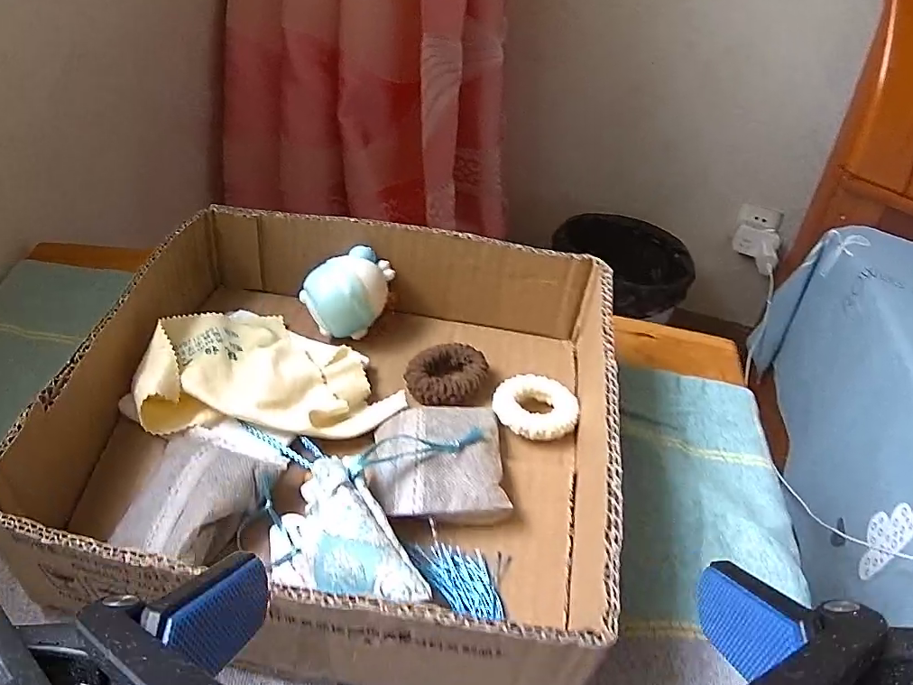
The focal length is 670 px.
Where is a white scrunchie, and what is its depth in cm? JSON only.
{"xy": [534, 407], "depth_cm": 38.1}
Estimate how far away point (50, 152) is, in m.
0.46
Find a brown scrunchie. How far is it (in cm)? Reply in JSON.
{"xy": [447, 373], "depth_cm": 39.2}
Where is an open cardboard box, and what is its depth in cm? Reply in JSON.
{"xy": [417, 654], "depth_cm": 23.1}
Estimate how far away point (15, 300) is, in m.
0.41
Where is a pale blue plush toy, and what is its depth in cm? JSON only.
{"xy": [346, 300], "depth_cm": 38.1}
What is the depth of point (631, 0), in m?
0.98
